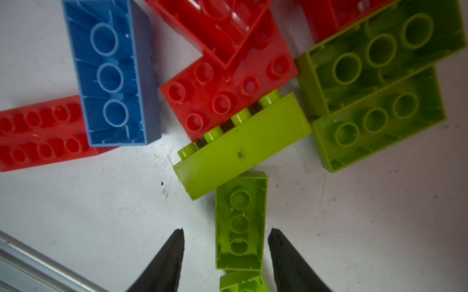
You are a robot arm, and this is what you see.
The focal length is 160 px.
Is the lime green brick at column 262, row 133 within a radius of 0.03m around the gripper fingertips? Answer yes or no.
no
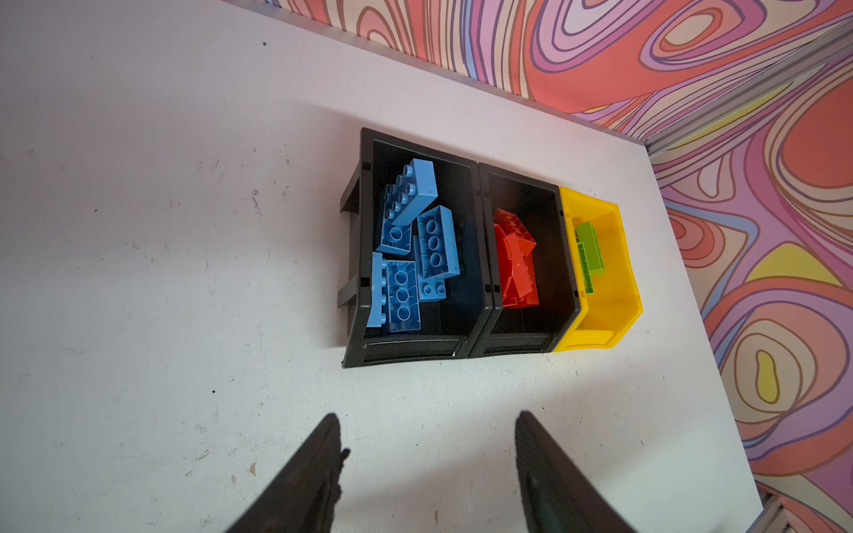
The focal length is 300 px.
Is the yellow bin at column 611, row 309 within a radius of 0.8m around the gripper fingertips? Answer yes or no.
yes
